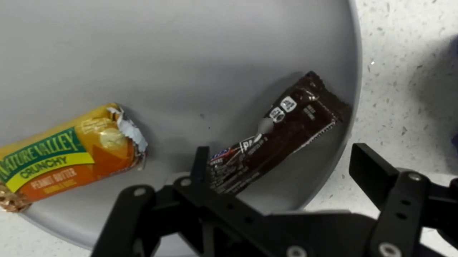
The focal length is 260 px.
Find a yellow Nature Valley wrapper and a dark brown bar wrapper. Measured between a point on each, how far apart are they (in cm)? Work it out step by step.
Yellow Nature Valley wrapper: pixel (64, 153), depth ≈ 15.5 cm
Dark brown bar wrapper: pixel (286, 134), depth ≈ 15.6 cm
Gap in the image plane ≈ 13.3 cm
Depth gap = 15.6 - 15.5 = 0.1 cm
Distance = sqrt(gap in the image plane^2 + depth gap^2) = sqrt(13.3^2 + 0.1^2) = 13.3 cm
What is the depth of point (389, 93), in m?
0.16
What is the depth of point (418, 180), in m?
0.11
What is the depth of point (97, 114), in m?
0.16
